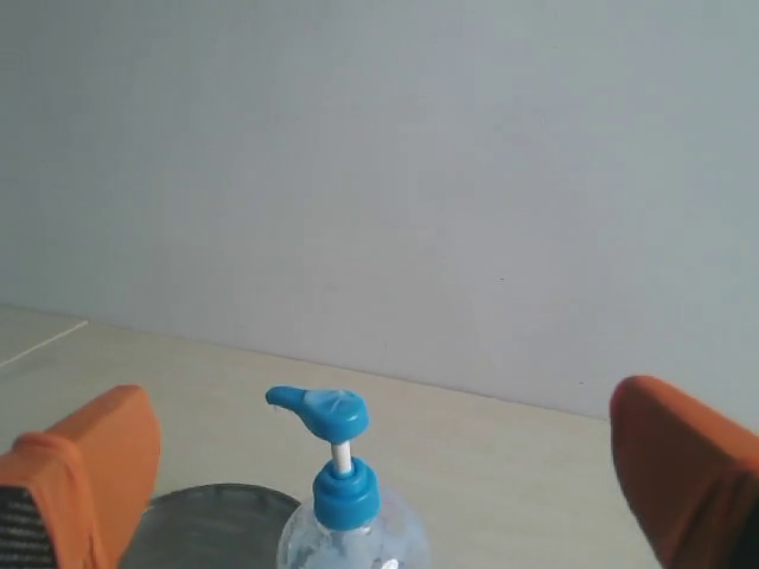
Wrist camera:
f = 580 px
the bottle near x=354, y=524 fingertip range: 20.6cm
